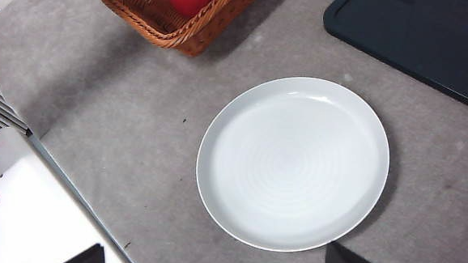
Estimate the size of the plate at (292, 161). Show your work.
Real size ~ 18.4 cm
Edges: (197, 164), (388, 164)
Apparent size = 388 - 197 = 191 px
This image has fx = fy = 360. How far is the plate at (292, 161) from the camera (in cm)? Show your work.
Distance from the camera = focal length * real size / apparent size = 360 * 18.4 / 191 = 34.7 cm
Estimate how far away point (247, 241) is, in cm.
34.1
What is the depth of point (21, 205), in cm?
47.3
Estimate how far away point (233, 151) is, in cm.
39.6
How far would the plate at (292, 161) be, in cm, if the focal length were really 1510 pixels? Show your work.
Distance from the camera = focal length * real size / apparent size = 1510 * 18.4 / 191 = 145.5 cm
